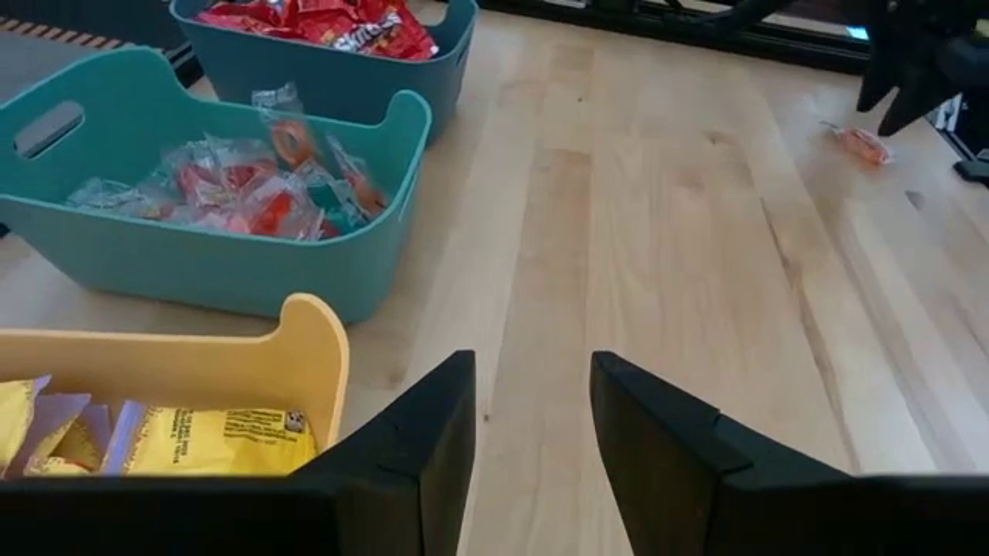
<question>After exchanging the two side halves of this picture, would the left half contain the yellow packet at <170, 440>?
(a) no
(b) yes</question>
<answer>(a)</answer>
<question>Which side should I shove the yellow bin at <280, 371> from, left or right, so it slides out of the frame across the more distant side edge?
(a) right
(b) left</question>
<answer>(b)</answer>
